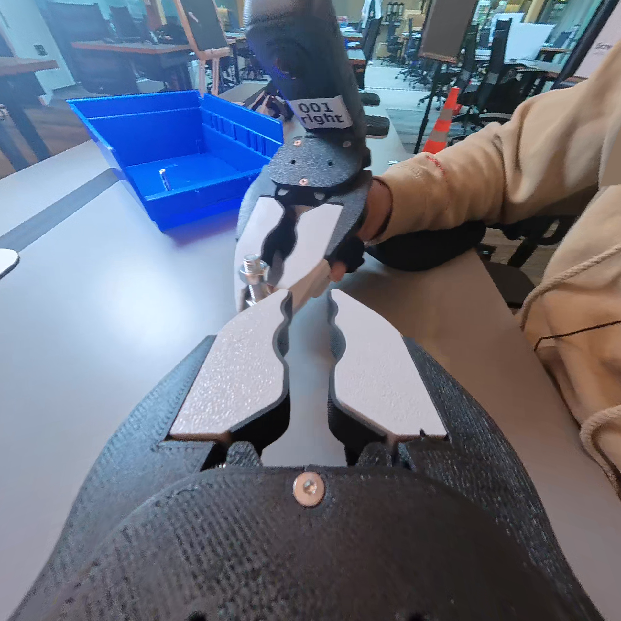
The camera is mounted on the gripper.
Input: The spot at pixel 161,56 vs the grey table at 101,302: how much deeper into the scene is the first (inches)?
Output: ~85.7 inches
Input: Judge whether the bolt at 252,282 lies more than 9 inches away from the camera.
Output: no
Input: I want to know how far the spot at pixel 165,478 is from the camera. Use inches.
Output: ~2.2 inches
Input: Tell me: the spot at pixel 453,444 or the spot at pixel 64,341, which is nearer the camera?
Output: the spot at pixel 453,444
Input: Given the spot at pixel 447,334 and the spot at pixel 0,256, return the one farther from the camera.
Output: the spot at pixel 0,256
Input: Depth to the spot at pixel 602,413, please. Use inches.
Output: ~6.7 inches
